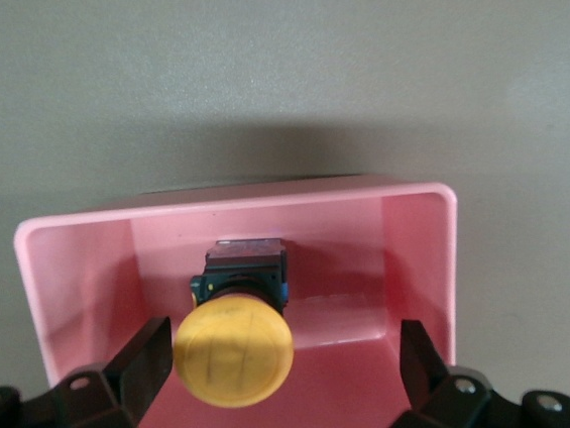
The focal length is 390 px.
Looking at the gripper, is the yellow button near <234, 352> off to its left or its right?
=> left
